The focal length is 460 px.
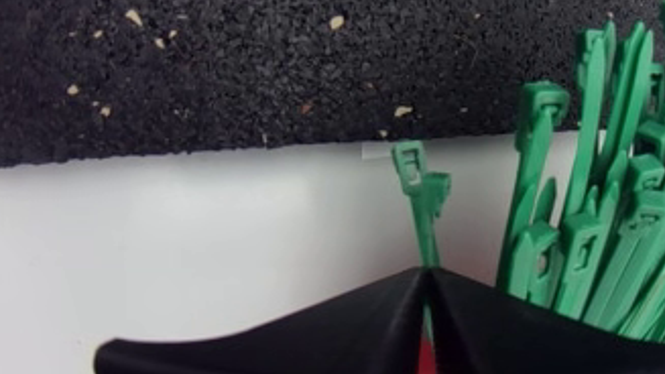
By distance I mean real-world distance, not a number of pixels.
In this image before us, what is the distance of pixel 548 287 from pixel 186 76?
0.115 m

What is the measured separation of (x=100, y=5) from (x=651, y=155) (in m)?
0.151

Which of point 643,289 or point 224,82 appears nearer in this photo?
point 643,289

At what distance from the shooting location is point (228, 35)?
0.133m

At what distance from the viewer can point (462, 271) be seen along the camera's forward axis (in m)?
0.194

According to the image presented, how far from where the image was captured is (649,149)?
0.081 meters

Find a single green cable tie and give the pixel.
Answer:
(417,200)

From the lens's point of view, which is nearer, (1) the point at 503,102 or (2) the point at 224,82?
(2) the point at 224,82

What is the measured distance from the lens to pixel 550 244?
8.7 centimetres

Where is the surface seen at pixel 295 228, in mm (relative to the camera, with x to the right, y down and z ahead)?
(-14, 15, 168)

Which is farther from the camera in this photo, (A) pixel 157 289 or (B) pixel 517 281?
(A) pixel 157 289

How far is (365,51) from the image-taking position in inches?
5.73

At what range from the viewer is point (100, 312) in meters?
0.155

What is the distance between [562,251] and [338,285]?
106 millimetres

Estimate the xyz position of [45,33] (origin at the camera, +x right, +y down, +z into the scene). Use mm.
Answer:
(-91, -43, 117)

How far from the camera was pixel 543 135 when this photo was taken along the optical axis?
0.249ft

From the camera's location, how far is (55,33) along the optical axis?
4.63 inches
